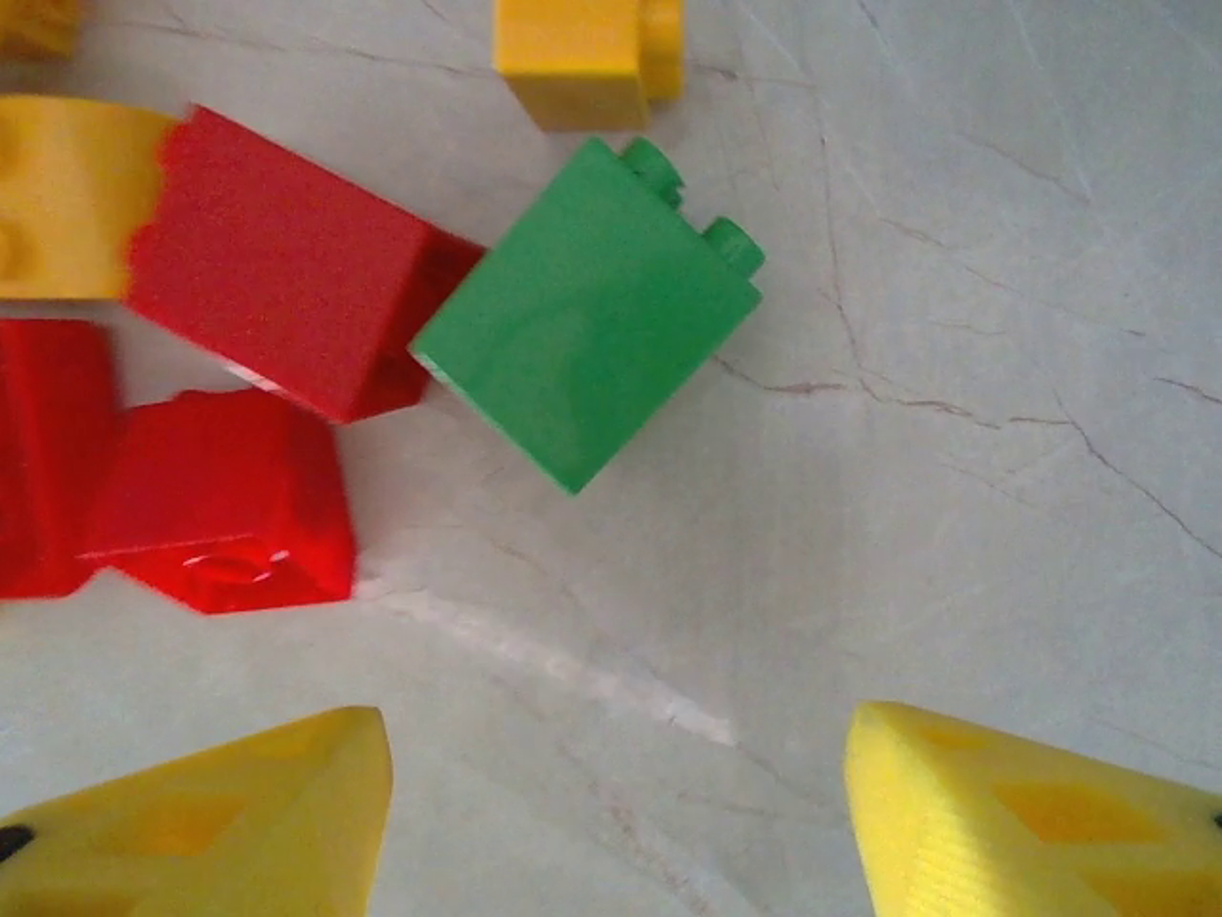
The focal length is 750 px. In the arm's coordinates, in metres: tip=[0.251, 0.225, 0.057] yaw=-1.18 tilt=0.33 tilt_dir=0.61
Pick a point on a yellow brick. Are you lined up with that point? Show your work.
Yellow brick: at (587, 65)
Where the gripper would land: (632, 612)
Gap right in the image ≈ -0.004 m
Gap up in the image ≈ 0.085 m
Image right, in the arm's axes = (cos(yaw), sin(yaw)) = (cos(-1.18), sin(-1.18)) = (0.381, -0.925)
Image up, in the arm's axes = (-sin(yaw), cos(yaw)) = (0.925, 0.381)
Move = gap right · image right + gap up · image up = -0.004 · (0.381, -0.925) + 0.085 · (0.925, 0.381) = (0.077, 0.036) m
Target = tip + move = (0.251, 0.225) + (0.077, 0.036) = (0.328, 0.261) m
Distance to move = √(0.077² + 0.036²) = 0.085 m
Lined up (within 0.02 m)? 0.085 ≥ 0.02, so no
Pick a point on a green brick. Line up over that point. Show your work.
Green brick: at (600, 304)
Where the gripper would land: (632, 612)
Gap right in the image ≈ -0.003 m
Gap up in the image ≈ 0.054 m
Image right, in the arm's axes = (cos(yaw), sin(yaw)) = (cos(-1.18), sin(-1.18)) = (0.381, -0.925)
Image up, in the arm's axes = (-sin(yaw), cos(yaw)) = (0.925, 0.381)
Move = gap right · image right + gap up · image up = -0.003 · (0.381, -0.925) + 0.054 · (0.925, 0.381) = (0.049, 0.023) m
Target = tip + move = (0.251, 0.225) + (0.049, 0.023) = (0.300, 0.248) m
Distance to move = √(0.049² + 0.023²) = 0.054 m
Lined up before moving (within 0.02 m)? 0.054 ≥ 0.02, so no
